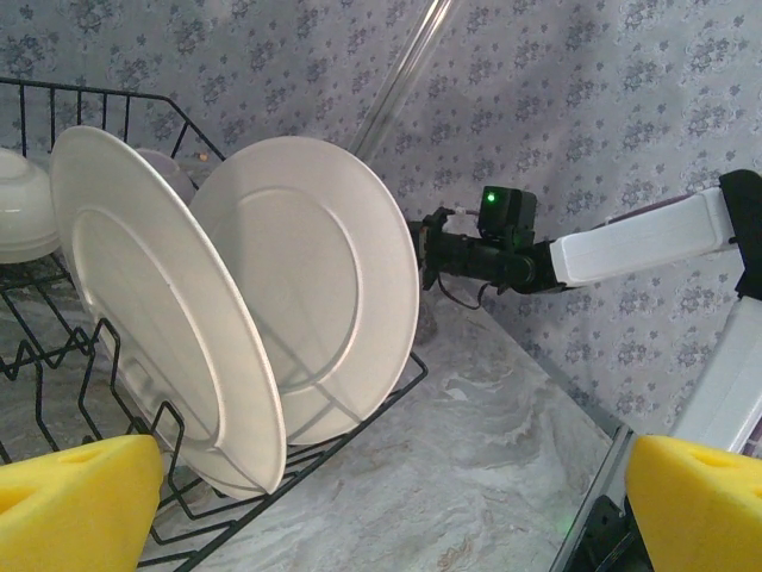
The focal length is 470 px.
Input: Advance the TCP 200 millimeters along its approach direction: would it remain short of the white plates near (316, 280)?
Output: Yes.
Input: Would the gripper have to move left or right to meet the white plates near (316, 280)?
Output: Pretty sure it's left.
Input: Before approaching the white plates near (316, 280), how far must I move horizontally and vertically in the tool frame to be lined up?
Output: Go 58 millimeters to the left and 78 millimeters down.
